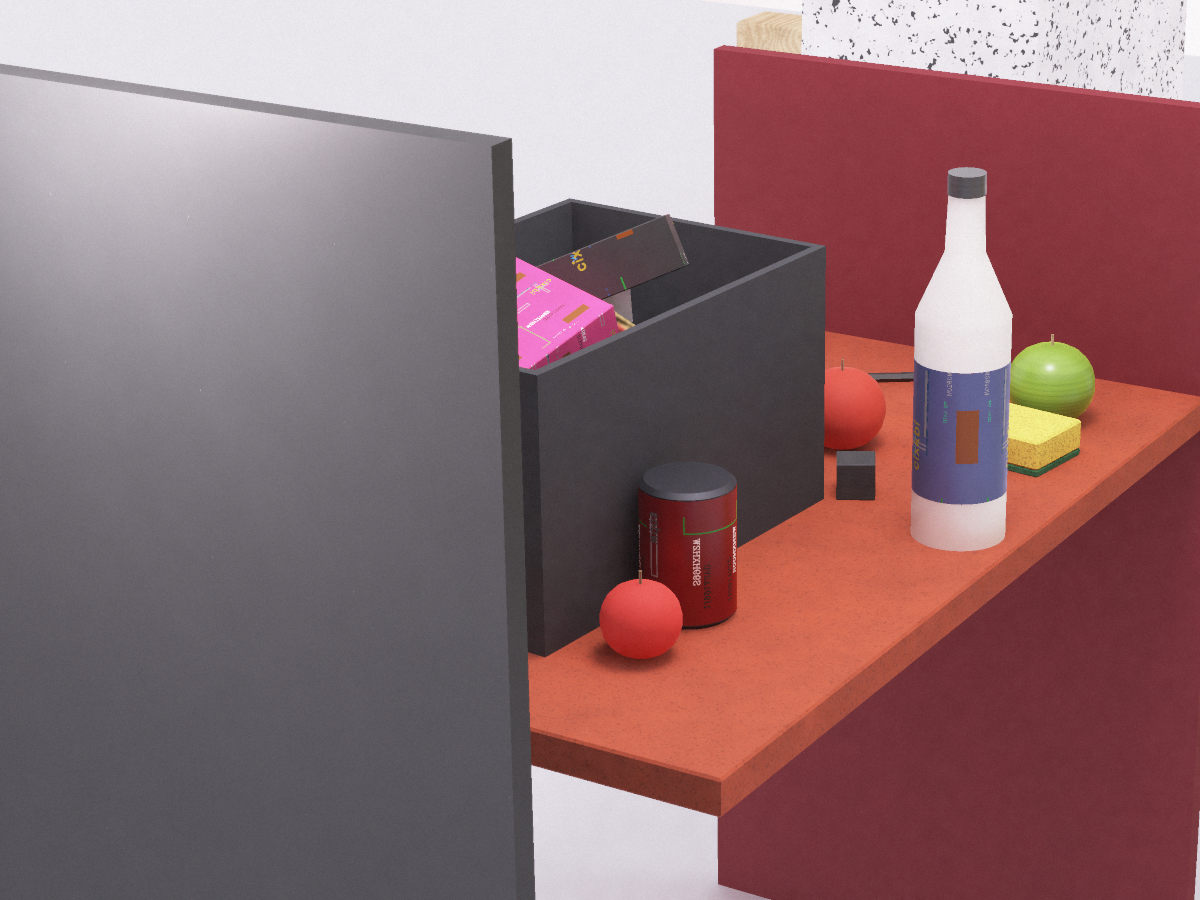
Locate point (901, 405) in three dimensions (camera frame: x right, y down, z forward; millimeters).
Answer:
(273, -40, 2633)

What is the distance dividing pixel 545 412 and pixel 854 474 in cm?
41.8

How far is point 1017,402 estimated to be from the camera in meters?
2.559

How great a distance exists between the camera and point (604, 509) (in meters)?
2.164

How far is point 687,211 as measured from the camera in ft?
18.283

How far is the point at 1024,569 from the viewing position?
2.341 m

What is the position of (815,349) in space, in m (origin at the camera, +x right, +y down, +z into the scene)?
(0.175, -0.082, 2.364)

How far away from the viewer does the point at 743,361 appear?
2.279 meters

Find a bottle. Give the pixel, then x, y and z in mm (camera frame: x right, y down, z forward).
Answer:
(961, 385), at (282, -50, 2263)

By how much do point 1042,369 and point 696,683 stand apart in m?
0.597

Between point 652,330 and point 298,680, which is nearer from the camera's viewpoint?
point 298,680

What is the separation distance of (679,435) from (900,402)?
467mm

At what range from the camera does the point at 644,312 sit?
2.469 m

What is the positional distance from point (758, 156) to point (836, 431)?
1.378 ft

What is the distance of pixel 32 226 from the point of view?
177.5cm

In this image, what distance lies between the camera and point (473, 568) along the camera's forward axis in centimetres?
166.8

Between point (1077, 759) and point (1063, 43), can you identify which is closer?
point (1077, 759)

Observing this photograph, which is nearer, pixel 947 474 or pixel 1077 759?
pixel 947 474
